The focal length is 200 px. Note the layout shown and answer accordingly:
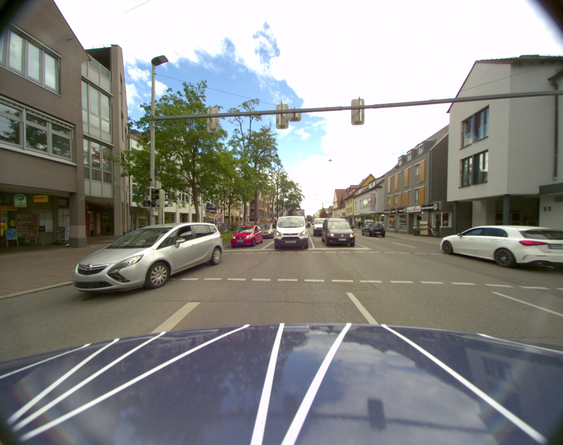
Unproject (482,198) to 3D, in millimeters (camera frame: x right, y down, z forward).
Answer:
(14677, -1915, 14498)

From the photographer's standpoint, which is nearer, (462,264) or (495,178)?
(462,264)

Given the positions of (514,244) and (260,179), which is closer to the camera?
(514,244)

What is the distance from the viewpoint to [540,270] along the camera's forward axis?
18.4 feet

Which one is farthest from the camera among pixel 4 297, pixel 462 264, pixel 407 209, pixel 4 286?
pixel 407 209

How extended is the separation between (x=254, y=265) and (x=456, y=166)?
19694 mm

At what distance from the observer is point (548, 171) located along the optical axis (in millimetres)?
12410

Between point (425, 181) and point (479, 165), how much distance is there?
625cm

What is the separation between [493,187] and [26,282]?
2407 centimetres

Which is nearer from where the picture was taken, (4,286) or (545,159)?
(4,286)

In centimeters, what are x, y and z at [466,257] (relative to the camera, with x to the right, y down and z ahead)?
(759, 136, 815)

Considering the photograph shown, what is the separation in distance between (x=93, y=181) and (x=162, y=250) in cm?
1267

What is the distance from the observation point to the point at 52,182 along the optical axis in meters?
10.6

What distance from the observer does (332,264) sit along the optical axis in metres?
7.98

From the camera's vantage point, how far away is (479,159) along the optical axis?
15030 millimetres

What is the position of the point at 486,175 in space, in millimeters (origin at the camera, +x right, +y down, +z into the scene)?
(15202, -3652, 14707)

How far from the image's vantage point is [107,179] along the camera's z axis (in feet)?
45.9

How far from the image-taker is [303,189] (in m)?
61.9

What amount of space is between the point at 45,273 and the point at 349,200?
60122 mm

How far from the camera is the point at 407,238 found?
20.2 m

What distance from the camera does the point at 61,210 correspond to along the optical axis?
1374cm

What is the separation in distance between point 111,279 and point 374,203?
38.4 meters

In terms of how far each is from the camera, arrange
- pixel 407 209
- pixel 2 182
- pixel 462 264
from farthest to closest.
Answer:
pixel 407 209 > pixel 2 182 > pixel 462 264
